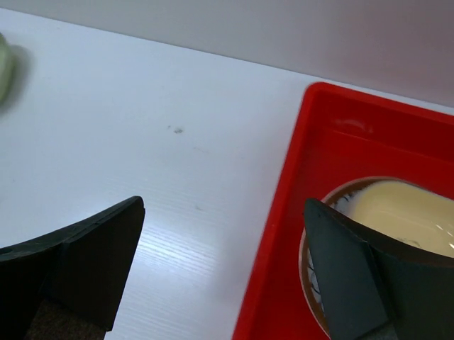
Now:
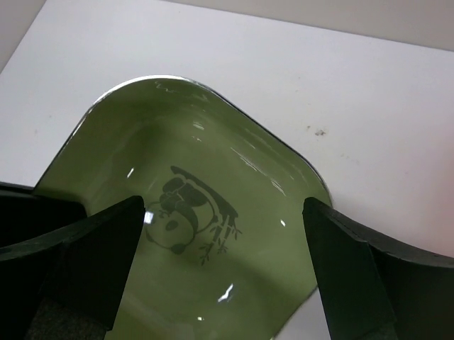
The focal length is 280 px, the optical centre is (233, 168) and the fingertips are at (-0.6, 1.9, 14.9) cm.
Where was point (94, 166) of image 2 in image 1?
out of view
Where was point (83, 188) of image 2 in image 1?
out of view
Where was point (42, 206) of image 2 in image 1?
out of view
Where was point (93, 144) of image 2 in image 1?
out of view
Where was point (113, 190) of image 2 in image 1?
out of view
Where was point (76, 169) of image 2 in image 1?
out of view
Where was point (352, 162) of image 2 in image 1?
[203, 152]
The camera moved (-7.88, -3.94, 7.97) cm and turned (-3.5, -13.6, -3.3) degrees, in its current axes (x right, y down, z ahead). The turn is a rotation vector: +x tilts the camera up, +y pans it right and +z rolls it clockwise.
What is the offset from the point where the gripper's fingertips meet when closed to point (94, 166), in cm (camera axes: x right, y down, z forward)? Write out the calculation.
Match in image 1: out of view, so can't triangulate
Estimated depth ~ 15.7 cm
Right of the camera = (x - centre x) * depth / focal length = (94 - 233) * 15.7 / 280 = -7.8 cm
Down from the camera = (y - centre y) * depth / focal length = (166 - 168) * 15.7 / 280 = -0.1 cm
Offset = (right, down, depth) - fingertips = (-7.8, -0.1, 15.7) - (-0.6, 1.9, 14.9) = (-7.2, -2.0, 0.8) cm
Between the fingers? no
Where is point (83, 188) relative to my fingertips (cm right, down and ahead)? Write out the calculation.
Match in image 1: out of view, so can't triangulate
Estimated depth ~ 15.6 cm
Right of the camera = (x - centre x) * depth / focal length = (83 - 233) * 15.6 / 280 = -8.4 cm
Down from the camera = (y - centre y) * depth / focal length = (188 - 168) * 15.6 / 280 = 1.1 cm
Offset = (right, down, depth) - fingertips = (-8.4, 1.1, 15.6) - (-0.6, 1.9, 14.9) = (-7.8, -0.8, 0.7) cm
Between the fingers? no
